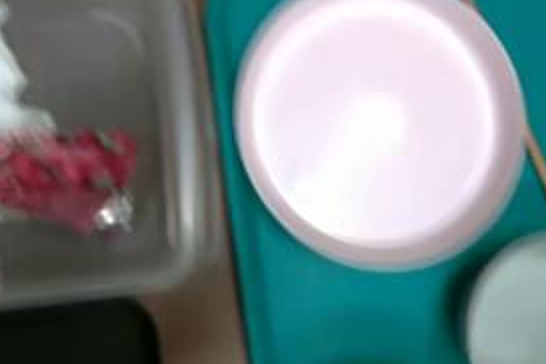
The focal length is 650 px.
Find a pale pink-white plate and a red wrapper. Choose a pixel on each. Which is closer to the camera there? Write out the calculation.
Pale pink-white plate: at (379, 107), depth ≈ 42.5 cm
Red wrapper: at (53, 175), depth ≈ 35.6 cm
Depths: 35.6 < 42.5
Closer: red wrapper
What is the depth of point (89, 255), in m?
0.392
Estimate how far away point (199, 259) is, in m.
0.402
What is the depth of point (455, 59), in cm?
43.1
